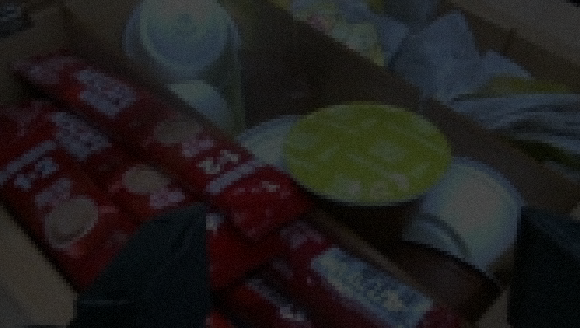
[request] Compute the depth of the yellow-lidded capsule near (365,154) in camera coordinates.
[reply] 16.2 centimetres
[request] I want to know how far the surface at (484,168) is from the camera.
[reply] 19.2 centimetres
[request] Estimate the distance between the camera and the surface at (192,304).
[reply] 8.1 centimetres
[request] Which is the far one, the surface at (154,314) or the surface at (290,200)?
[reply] the surface at (290,200)
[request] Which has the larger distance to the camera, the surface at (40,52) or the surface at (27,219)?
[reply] the surface at (40,52)
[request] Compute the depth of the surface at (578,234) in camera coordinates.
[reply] 8.3 centimetres
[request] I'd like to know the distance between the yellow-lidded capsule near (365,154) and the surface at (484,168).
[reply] 5.8 centimetres
